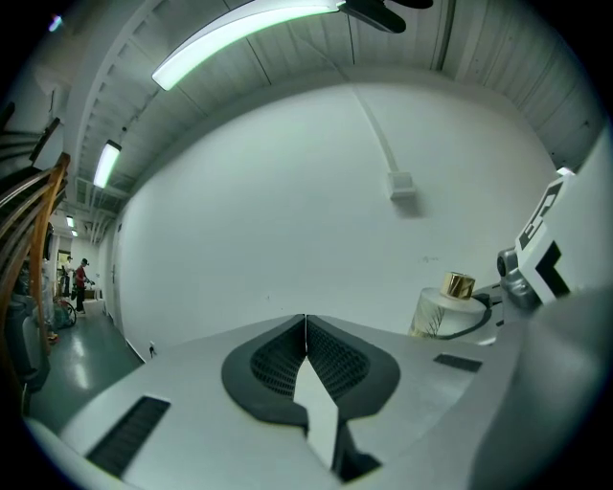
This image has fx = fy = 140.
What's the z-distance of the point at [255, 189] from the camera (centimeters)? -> Maybe 61.2 centimeters.
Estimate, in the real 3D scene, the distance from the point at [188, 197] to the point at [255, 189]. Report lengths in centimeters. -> Somewhere around 54.9 centimeters.
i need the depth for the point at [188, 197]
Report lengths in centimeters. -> Estimated at 75.3 centimeters.
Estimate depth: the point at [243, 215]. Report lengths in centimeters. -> About 60.1 centimeters from the camera.
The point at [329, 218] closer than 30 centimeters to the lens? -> No.
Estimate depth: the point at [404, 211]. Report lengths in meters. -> Its depth is about 0.442 meters.
